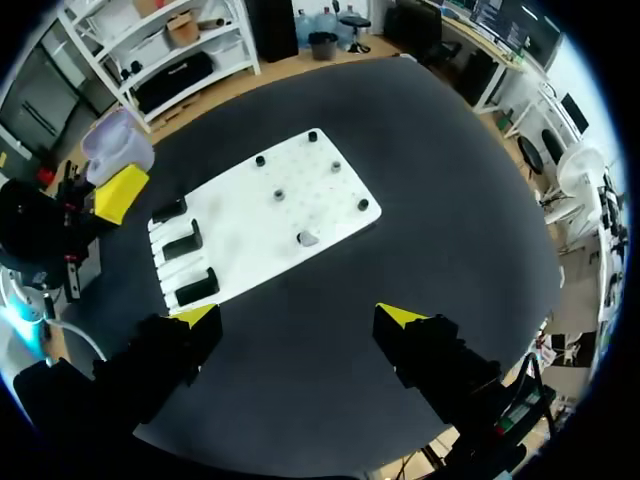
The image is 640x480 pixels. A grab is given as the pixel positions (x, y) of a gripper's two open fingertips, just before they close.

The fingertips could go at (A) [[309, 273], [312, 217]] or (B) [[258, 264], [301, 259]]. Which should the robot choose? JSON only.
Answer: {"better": "A", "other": "finger_hits_object"}

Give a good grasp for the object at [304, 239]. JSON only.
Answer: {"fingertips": [[292, 246], [327, 239]]}

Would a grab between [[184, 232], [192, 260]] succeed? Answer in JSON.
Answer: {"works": true}

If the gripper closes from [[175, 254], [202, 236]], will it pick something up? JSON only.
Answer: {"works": false, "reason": "too_narrow"}

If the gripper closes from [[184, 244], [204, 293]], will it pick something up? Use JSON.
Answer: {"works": false, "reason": "finger_hits_object"}

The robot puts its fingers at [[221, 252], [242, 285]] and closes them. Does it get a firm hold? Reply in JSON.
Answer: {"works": false, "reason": "misses"}

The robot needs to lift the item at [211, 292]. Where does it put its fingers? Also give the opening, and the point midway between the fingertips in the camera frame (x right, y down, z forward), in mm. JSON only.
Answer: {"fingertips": [[193, 274], [212, 307]], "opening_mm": 48, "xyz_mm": [-123, 67, 222]}

